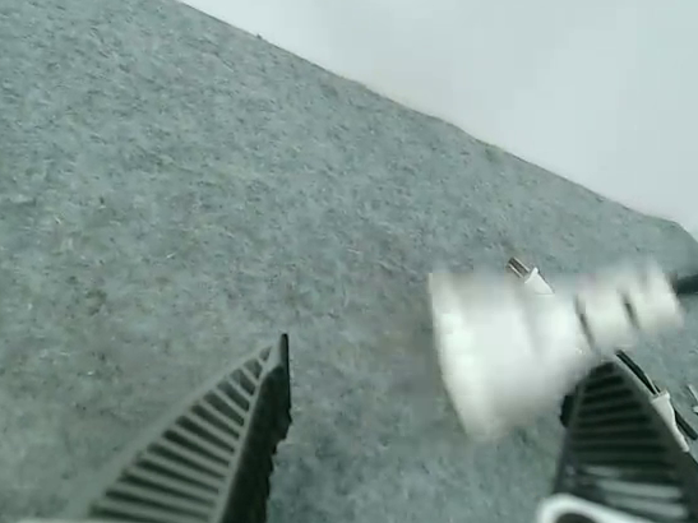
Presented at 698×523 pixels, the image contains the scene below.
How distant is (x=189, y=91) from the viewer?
0.335 meters

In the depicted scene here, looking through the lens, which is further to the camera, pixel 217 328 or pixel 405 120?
pixel 405 120

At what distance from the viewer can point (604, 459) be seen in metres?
0.090

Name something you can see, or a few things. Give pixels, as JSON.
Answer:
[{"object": "white connector", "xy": [517, 343]}]

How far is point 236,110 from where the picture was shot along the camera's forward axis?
0.351 metres

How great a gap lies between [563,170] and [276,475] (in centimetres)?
48.8

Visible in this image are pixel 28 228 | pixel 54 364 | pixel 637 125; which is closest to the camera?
pixel 54 364

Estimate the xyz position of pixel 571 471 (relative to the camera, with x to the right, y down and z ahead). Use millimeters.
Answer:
(34, 32, 89)

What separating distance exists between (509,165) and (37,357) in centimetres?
44.4

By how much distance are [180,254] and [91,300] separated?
0.154 ft

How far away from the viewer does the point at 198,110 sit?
0.328 m

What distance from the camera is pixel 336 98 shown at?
0.434 metres

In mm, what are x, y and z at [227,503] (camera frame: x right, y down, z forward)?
(-17, 35, 83)

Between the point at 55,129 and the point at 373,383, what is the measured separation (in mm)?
184

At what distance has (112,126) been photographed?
0.279m

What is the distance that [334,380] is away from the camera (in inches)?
10.10

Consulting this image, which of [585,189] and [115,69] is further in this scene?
[585,189]

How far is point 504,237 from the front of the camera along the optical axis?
440 millimetres
